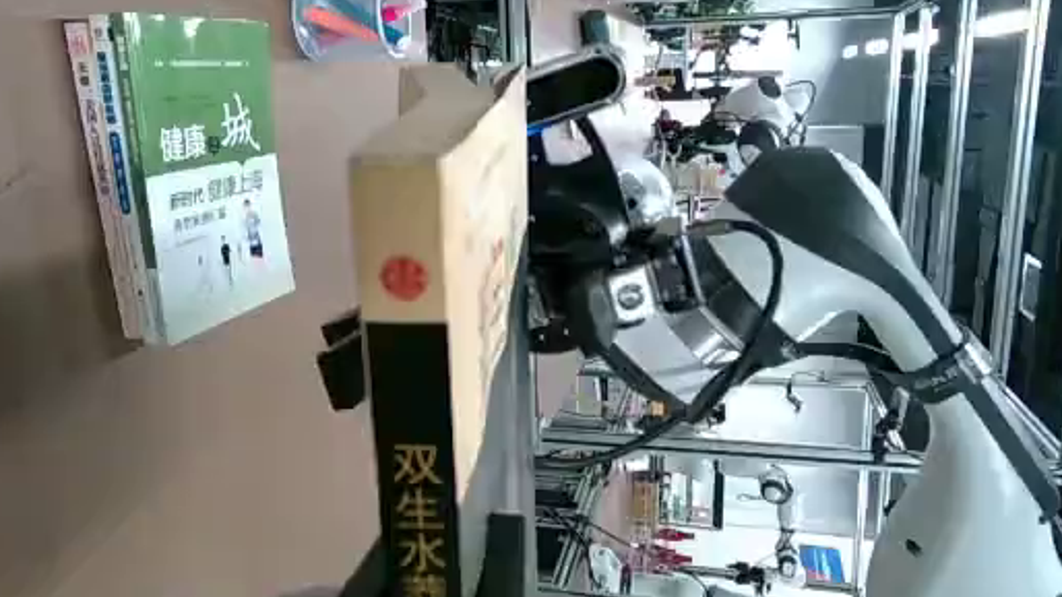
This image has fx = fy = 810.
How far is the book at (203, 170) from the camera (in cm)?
62.1
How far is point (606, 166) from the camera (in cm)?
36.2
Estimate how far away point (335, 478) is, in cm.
94.2
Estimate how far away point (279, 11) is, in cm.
79.8
